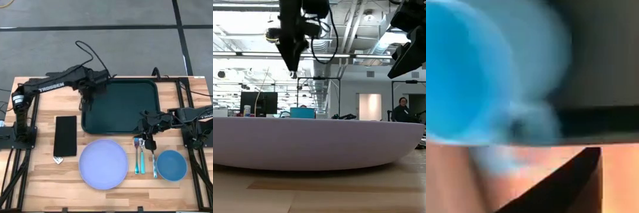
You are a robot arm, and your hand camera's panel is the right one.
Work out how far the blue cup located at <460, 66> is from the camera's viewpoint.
29.0 cm
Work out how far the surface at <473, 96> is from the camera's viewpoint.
28.1 cm
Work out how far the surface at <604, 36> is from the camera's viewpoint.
27.8 cm
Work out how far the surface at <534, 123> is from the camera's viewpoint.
30.2 cm
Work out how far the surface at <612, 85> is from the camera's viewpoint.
28.8 cm
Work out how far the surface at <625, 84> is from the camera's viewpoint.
28.3 cm
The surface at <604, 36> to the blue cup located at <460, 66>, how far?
9.6 cm
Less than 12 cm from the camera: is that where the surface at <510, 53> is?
No
